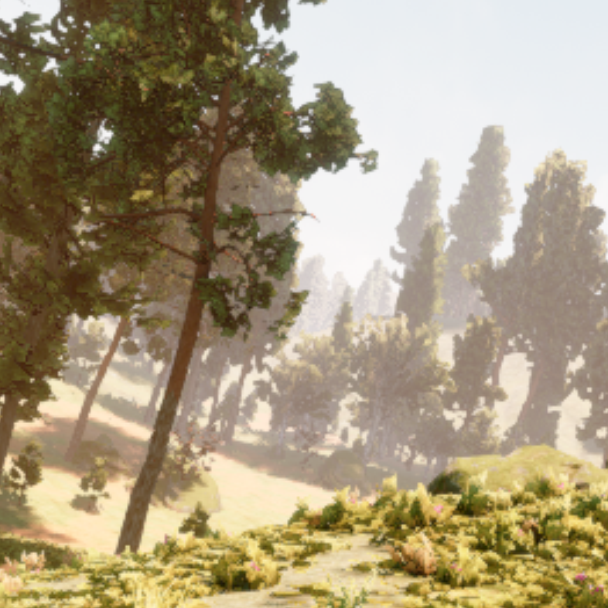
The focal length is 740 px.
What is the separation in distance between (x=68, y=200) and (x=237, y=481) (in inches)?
1855

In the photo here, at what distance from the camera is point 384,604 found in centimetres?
477

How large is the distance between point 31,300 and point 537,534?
117 feet

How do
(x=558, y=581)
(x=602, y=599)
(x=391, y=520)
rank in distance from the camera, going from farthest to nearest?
(x=391, y=520), (x=558, y=581), (x=602, y=599)

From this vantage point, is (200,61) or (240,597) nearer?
(240,597)

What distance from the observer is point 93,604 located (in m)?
5.20

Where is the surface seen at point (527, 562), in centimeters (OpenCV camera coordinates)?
(189, 220, 580)

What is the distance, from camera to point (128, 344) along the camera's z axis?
69686 millimetres

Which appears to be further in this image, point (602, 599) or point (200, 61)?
point (200, 61)

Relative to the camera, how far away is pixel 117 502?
55.9 m

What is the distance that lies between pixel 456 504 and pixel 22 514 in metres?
37.0

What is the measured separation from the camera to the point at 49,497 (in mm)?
49322

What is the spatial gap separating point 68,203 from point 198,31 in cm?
1277

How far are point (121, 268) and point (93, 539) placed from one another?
2849 cm

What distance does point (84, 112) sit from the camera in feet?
91.3

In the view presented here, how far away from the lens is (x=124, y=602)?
5.17 m

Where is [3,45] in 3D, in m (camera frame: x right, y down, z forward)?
(-11.32, -9.54, 33.44)

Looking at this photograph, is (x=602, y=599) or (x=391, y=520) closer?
(x=602, y=599)

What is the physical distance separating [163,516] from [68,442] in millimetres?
21443

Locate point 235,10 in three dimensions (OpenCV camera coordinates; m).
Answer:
(-2.23, -10.62, 31.17)

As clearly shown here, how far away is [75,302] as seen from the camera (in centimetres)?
3798

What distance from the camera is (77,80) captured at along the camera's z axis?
1084 inches

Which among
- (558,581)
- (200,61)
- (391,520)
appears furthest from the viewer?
(200,61)
